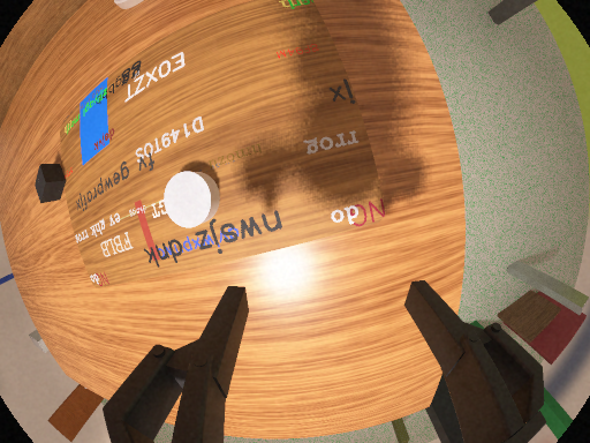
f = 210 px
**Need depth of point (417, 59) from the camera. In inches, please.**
5.3 inches

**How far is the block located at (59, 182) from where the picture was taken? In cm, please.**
15.1 centimetres

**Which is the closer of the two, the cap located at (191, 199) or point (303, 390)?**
the cap located at (191, 199)

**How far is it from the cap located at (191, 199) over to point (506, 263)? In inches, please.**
76.6 inches

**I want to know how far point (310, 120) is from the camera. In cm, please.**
15.1 centimetres

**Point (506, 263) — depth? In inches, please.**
40.7 inches

